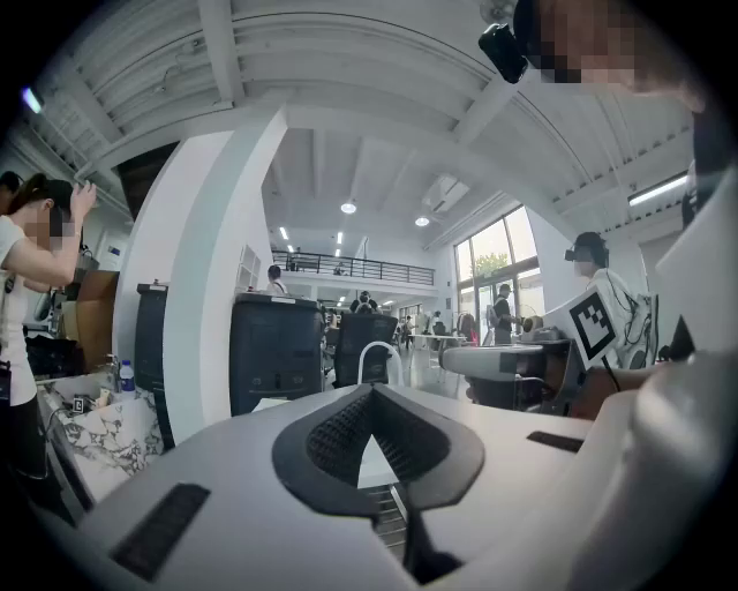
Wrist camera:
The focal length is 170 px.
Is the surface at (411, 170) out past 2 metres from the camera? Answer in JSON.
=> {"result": true}
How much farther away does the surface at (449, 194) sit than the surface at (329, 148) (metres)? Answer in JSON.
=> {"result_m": 0.80}
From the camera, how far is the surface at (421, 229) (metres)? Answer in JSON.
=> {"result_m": 6.72}
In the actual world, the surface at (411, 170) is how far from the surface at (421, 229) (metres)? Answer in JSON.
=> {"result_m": 2.68}
